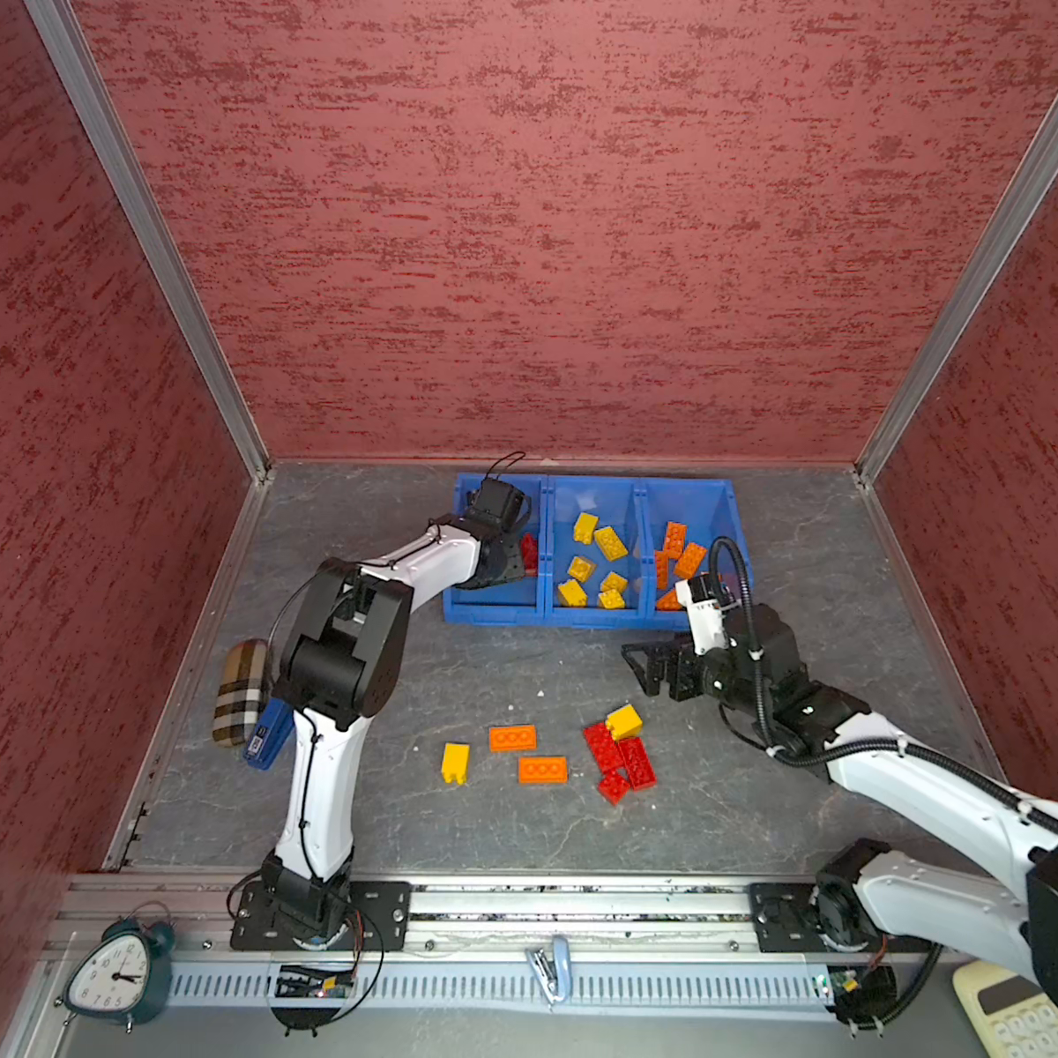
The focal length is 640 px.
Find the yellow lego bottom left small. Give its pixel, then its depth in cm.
(456, 759), 85.9 cm
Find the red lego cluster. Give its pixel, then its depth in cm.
(622, 763), 86.4 cm
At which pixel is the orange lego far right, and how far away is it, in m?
(676, 532), 1.120 m
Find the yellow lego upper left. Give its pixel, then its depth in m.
(575, 597), 1.006 m
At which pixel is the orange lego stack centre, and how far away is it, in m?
(530, 770), 0.868 m
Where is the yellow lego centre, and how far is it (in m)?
(624, 722), 0.892 m
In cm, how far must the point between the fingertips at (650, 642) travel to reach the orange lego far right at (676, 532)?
31.8
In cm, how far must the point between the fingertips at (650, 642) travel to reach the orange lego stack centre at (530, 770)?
23.9
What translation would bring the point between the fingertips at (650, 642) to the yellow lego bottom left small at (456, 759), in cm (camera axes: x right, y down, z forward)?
-26.0, 15.9, 0.7
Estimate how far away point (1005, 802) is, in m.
0.477
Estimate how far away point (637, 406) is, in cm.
115.6
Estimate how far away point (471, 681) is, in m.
0.958
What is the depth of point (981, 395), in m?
0.967
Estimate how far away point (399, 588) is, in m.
0.586
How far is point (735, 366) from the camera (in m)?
1.089
